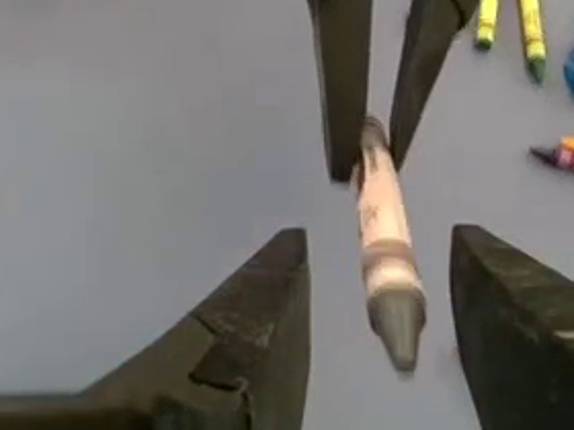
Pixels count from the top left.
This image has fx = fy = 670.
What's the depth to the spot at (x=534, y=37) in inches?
12.6 inches
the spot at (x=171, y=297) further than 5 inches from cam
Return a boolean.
True
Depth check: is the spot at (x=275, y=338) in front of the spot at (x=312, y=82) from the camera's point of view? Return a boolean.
True
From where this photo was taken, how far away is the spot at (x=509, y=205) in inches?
11.7 inches
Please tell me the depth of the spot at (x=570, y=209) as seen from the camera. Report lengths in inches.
11.8 inches
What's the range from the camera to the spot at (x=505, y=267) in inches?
3.5 inches
